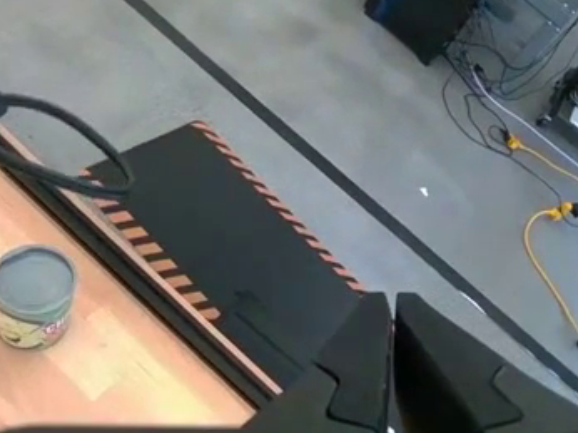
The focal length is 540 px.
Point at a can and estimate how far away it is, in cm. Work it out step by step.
Pixel: (34, 275)
Edges: (33, 246), (33, 348)
Span in pixels = 348 - 246 = 102 px
Actual span: about 9.3 cm
Distance = focal length * actual span / span in pixels = 540 * 9.3 / 102 = 49.2 cm
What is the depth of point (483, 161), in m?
2.54
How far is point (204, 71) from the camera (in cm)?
203.0
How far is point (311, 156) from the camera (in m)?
2.05
